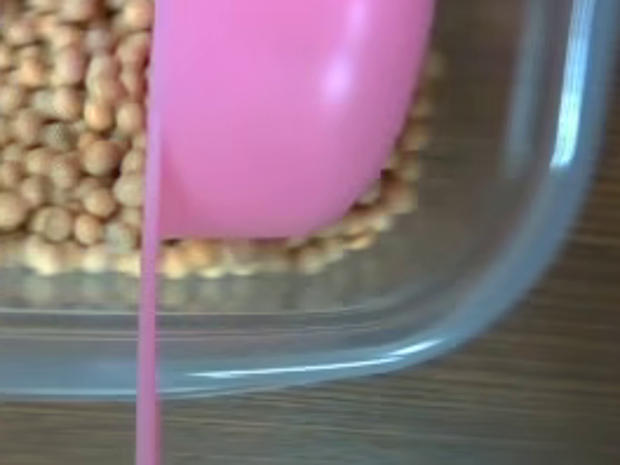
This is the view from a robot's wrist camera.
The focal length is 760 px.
i need the depth for the spot at (210, 416)
19.2 centimetres
Identify the one closer to the camera: the spot at (165, 43) or the spot at (104, 62).
the spot at (165, 43)
Give the depth of the spot at (574, 38) relative to the camera.
13.2 centimetres
